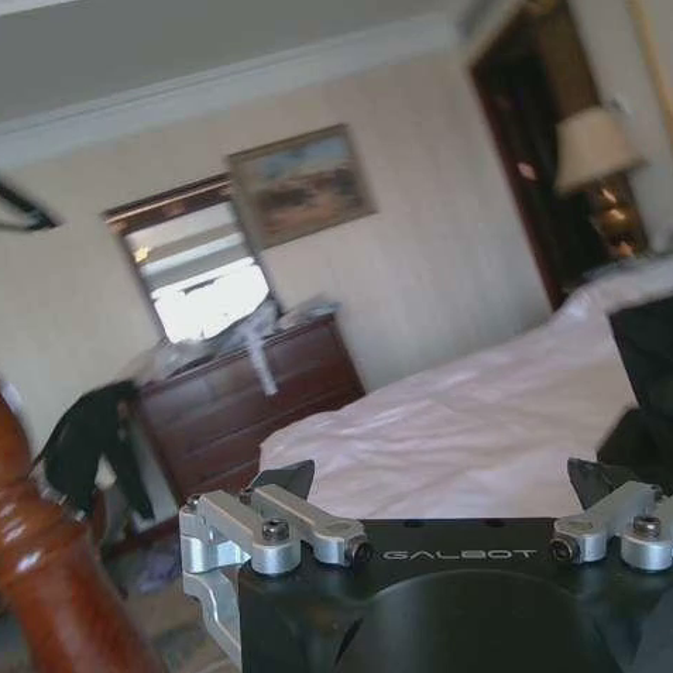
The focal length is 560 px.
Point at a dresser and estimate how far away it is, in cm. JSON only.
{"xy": [208, 416], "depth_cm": 297.5}
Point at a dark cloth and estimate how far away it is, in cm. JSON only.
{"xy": [92, 431], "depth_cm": 251.4}
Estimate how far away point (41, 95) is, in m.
2.921
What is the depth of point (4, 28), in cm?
233.3
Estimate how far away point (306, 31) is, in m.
3.352
